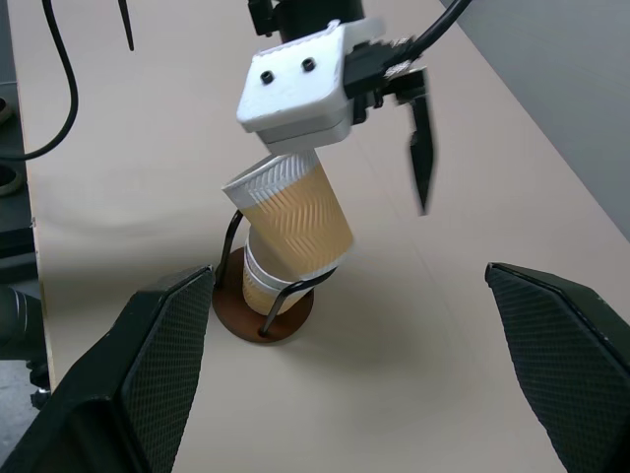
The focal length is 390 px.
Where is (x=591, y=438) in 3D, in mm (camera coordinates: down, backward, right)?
(35, -67, 49)

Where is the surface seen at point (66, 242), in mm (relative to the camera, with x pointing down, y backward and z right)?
(8, -380, -239)

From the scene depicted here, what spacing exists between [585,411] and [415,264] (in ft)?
1.365

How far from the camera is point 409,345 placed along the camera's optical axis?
16.55 inches

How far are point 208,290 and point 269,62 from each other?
0.118 m

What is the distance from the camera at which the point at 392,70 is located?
0.159m

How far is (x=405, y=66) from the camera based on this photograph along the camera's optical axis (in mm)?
163

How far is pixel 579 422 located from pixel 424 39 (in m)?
0.142

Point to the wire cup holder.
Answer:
[236, 312]

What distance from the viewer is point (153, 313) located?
71mm

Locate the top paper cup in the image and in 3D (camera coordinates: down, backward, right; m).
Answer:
[290,221], at (-0.008, -0.239, -0.011)

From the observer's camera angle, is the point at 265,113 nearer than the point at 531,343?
No

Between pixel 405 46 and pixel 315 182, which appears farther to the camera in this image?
pixel 315 182

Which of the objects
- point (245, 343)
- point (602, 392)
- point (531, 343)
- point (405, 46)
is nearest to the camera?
point (602, 392)

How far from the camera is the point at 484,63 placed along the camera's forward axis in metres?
0.733

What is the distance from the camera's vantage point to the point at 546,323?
0.078 meters

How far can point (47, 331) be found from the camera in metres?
0.340

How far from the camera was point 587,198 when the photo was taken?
61.9cm

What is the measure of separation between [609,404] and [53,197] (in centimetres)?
46.4
